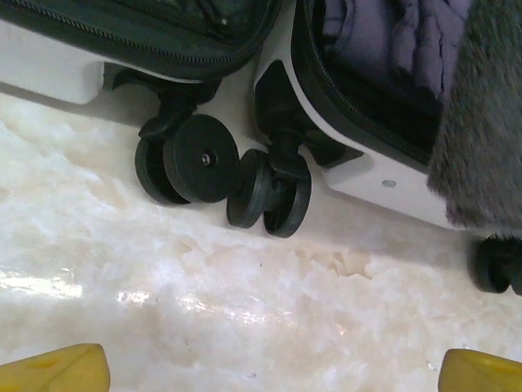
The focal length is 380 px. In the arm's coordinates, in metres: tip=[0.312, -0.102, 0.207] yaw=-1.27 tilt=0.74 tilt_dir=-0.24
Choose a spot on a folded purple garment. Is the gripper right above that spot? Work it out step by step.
Folded purple garment: at (385, 28)
Going straight down, the gripper lands at: (154, 316)
Error right in the image ≈ 0.136 m
Error up in the image ≈ 0.206 m
Image right, in the arm's axes = (cos(yaw), sin(yaw)) = (cos(-1.27), sin(-1.27)) = (0.296, -0.955)
Image up, in the arm's axes = (-sin(yaw), cos(yaw)) = (0.955, 0.296)
Move = error right · image right + error up · image up = 0.136 · (0.296, -0.955) + 0.206 · (0.955, 0.296) = (0.237, -0.069) m
New position = tip + move = (0.312, -0.102) + (0.237, -0.069) = (0.549, -0.171) m
Distance to move = √(0.237² + (-0.069)²) = 0.247 m
Lined up (within 0.02 m)? 0.247 ≥ 0.02, so no
